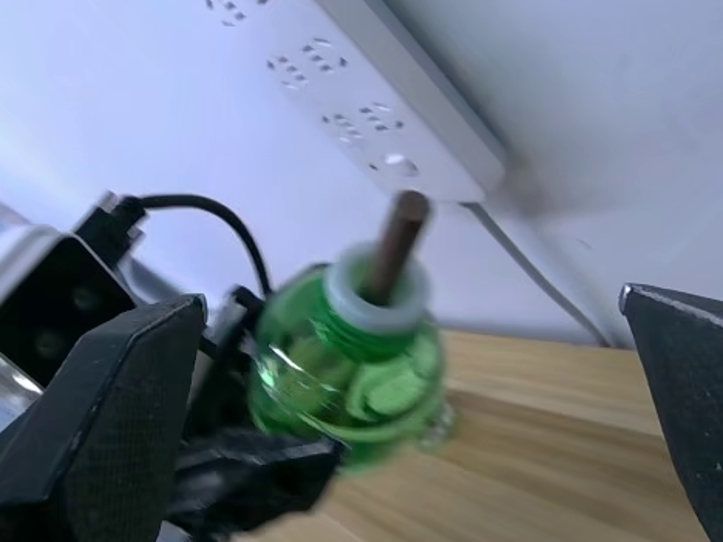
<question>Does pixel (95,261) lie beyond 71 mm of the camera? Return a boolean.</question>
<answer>true</answer>
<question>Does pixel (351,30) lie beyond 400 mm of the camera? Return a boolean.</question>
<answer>false</answer>
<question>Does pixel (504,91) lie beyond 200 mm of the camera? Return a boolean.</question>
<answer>true</answer>
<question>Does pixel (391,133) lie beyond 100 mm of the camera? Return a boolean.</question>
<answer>true</answer>
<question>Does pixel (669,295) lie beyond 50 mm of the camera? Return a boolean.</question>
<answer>true</answer>
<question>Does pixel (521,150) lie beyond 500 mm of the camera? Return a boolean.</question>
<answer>false</answer>
